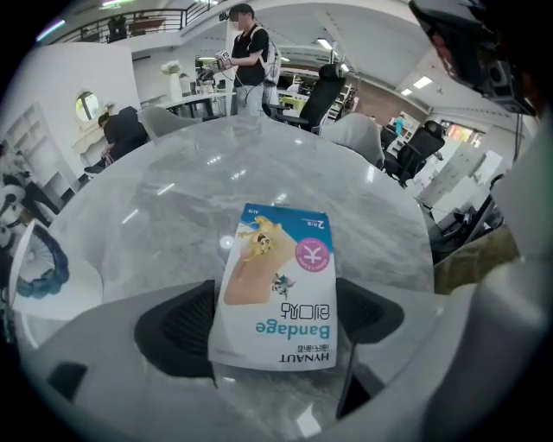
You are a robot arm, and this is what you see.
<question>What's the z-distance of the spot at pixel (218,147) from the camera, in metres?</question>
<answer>0.237</answer>
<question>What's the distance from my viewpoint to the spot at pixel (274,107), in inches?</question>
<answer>42.6</answer>
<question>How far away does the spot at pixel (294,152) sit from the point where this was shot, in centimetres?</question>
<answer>25.5</answer>
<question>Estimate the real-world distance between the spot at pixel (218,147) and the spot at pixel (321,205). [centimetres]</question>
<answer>23.4</answer>
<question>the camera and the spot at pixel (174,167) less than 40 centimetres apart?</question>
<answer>yes</answer>
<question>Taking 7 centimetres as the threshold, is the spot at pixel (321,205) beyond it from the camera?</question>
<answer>yes</answer>
